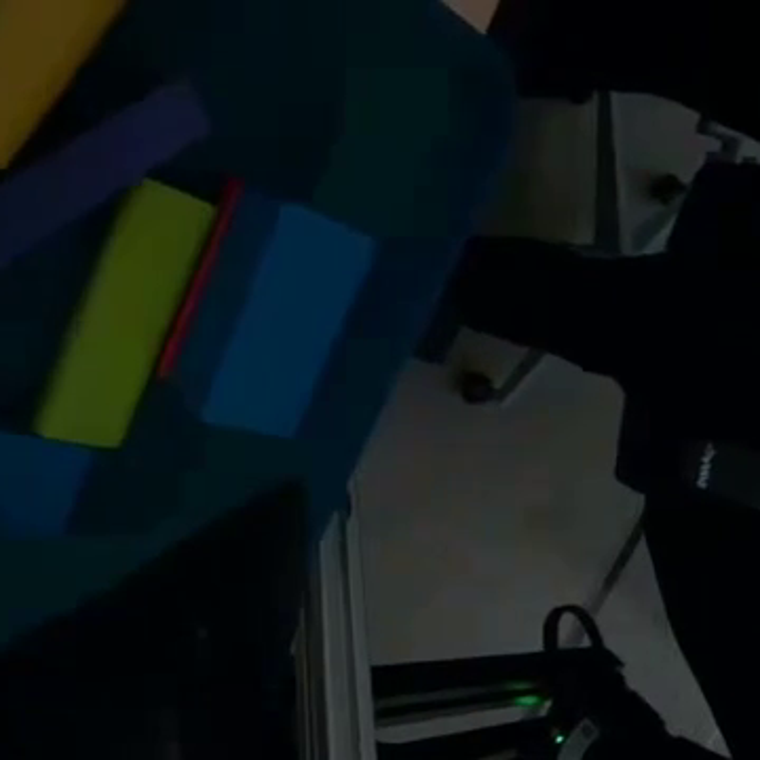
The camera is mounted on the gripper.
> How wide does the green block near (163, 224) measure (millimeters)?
Roughly 21 millimeters.
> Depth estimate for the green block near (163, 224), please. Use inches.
The camera is 6.7 inches from the green block near (163, 224).
